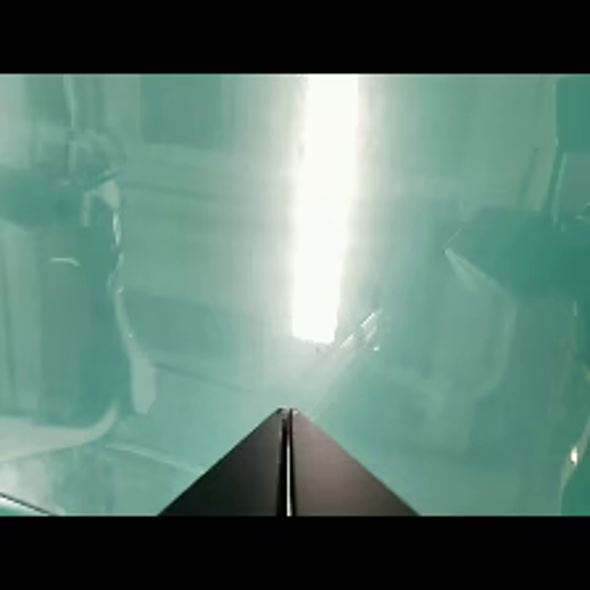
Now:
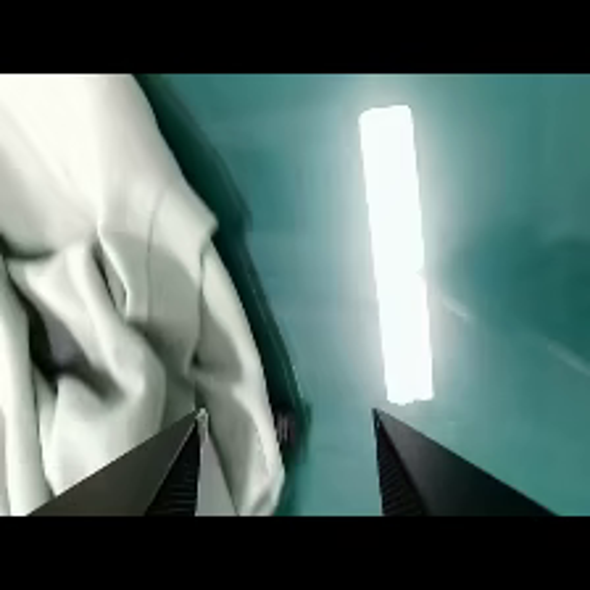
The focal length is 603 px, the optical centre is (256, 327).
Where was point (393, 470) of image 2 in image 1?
on the gripper
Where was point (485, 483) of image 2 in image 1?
on the gripper
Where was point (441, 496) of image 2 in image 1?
on the gripper
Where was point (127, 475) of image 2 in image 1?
on the gripper
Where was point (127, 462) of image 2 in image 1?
on the gripper
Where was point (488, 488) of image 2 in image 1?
on the gripper
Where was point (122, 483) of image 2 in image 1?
on the gripper
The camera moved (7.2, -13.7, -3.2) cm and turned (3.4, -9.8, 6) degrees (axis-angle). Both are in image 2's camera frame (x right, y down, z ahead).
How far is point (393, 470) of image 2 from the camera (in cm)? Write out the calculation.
In image 1: it moves with the camera, so can't triangulate
Depth by eye ≈ 14.3 cm
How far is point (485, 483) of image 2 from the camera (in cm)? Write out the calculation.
In image 1: it moves with the camera, so can't triangulate
Depth by eye ≈ 11.6 cm
